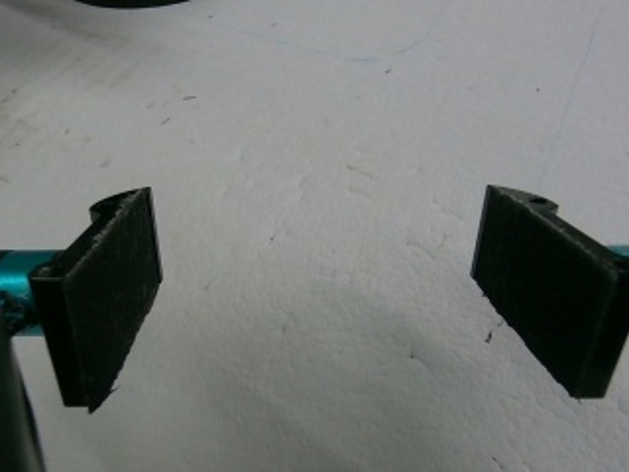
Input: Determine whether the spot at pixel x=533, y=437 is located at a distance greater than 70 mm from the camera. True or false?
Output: True.
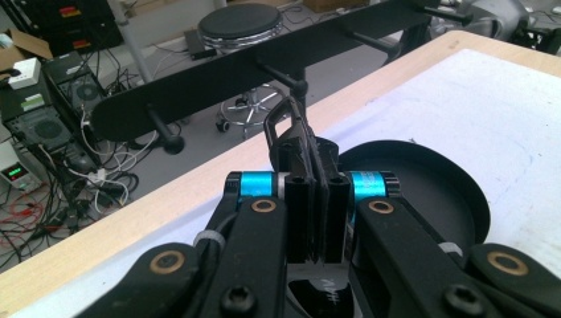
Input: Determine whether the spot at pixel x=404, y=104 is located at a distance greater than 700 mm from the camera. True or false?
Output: False.
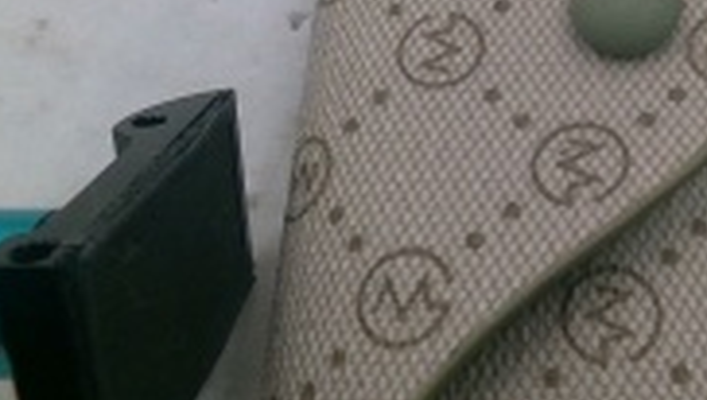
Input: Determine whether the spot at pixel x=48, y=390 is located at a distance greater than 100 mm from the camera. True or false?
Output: False.
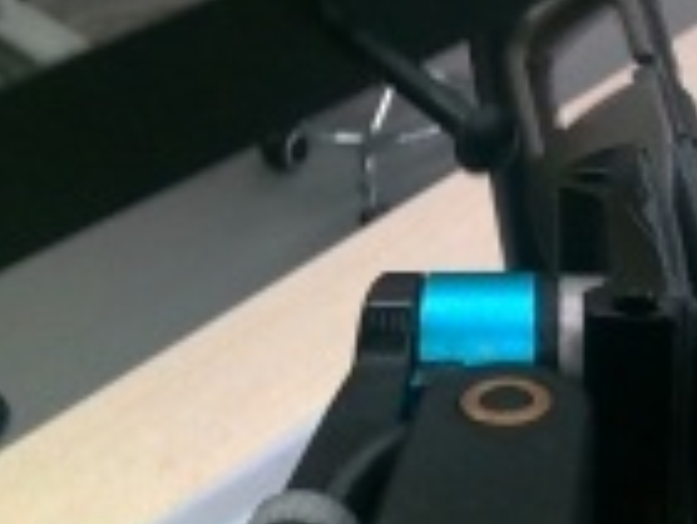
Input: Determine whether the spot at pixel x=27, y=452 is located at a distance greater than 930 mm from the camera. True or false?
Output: False.
